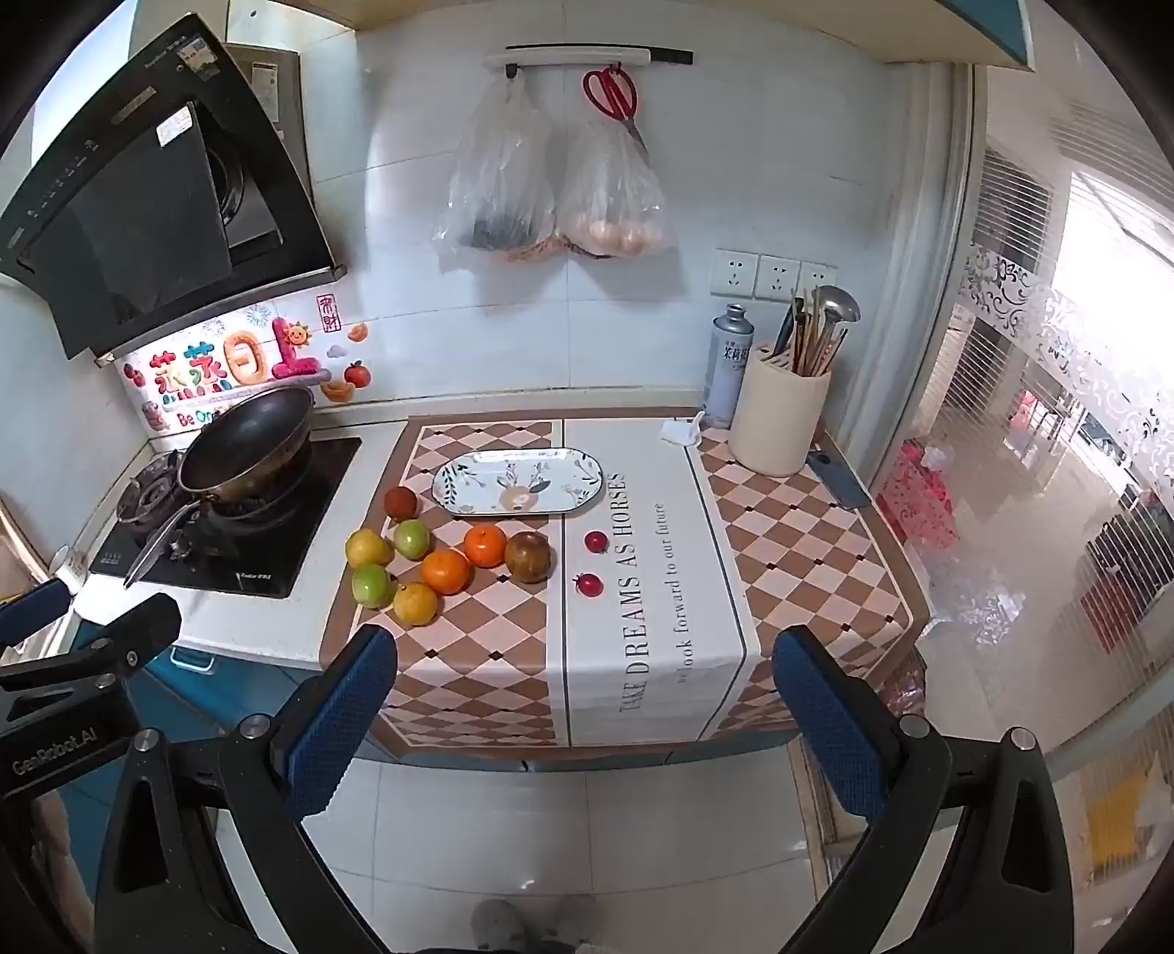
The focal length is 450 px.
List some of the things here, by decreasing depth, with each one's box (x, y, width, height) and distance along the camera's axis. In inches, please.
- small red fruit: [343, 361, 29, 27]; 33.6 in
- white patterned tray: [432, 448, 172, 68]; 30.0 in
- black frying pan: [123, 387, 190, 201]; 28.8 in
- beige utensil holder: [729, 348, 102, 128]; 27.7 in
- brown round fruit: [383, 485, 35, 37]; 26.5 in
- black gas stove: [90, 437, 271, 161]; 25.5 in
- green fruit: [393, 519, 38, 42]; 24.8 in
- orange fruit: [462, 523, 45, 45]; 24.3 in
- yellow fruit: [345, 528, 48, 40]; 23.6 in
- small red fruit: [575, 573, 29, 24]; 23.5 in
- brown round fruit: [505, 531, 47, 52]; 23.2 in
- orange fruit: [421, 548, 49, 47]; 22.9 in
- clear plastic bag: [558, 117, 115, 141]; 22.7 in
- green fruit: [351, 564, 44, 45]; 22.0 in
- clear plastic bag: [434, 71, 123, 190]; 21.8 in
- yellow fruit: [392, 582, 47, 44]; 21.1 in

